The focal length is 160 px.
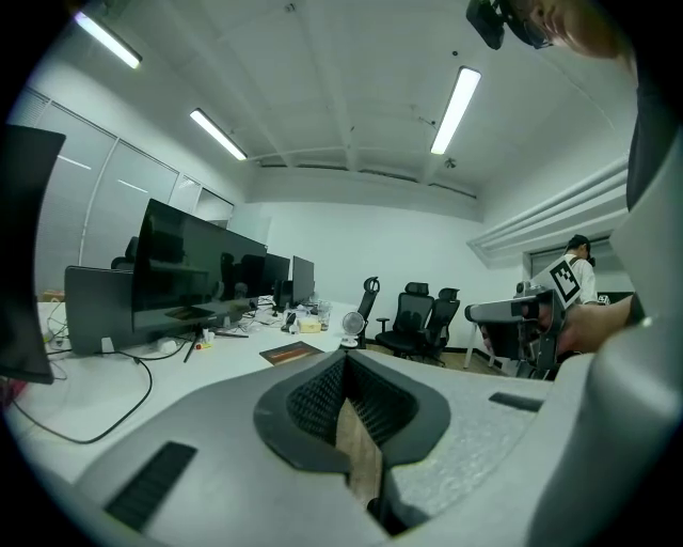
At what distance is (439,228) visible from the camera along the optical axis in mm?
2706

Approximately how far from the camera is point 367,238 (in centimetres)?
285.5

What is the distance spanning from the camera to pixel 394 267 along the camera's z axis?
272.8 cm

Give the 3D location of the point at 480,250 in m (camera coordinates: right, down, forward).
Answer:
(2.635, -0.408, 2.539)

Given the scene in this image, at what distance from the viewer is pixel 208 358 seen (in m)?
0.421

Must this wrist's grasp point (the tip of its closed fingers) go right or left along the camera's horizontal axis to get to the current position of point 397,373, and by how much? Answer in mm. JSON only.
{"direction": "right", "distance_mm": 19}

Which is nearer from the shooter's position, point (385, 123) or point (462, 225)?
point (385, 123)

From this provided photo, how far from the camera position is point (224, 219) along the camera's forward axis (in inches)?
113.95

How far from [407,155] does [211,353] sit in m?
3.709

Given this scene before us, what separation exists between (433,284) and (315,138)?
3.484 meters

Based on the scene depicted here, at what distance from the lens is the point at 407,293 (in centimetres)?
221.9

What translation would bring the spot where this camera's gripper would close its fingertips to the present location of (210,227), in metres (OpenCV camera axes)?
(-0.480, -0.213, 0.358)

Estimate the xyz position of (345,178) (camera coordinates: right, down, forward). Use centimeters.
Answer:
(3.7, -195.0, 311.4)

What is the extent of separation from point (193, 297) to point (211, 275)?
107mm

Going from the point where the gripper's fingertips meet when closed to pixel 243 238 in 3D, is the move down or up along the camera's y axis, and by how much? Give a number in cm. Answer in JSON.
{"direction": "up", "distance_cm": 20.2}

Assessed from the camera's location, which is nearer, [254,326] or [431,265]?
[254,326]

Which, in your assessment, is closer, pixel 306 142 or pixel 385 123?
pixel 385 123

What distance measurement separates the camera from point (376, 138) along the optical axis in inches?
90.31

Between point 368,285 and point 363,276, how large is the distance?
1.311 meters

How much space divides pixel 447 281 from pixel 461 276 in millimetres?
305

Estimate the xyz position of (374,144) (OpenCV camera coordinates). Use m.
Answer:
(0.553, -2.299, 2.452)

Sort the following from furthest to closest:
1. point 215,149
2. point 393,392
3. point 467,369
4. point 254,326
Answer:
point 215,149 → point 467,369 → point 254,326 → point 393,392

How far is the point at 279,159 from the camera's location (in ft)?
10.848

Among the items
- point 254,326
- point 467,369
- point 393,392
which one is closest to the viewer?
point 393,392

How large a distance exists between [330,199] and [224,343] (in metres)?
3.092

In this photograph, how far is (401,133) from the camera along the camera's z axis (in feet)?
6.743

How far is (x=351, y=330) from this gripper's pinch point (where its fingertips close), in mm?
842
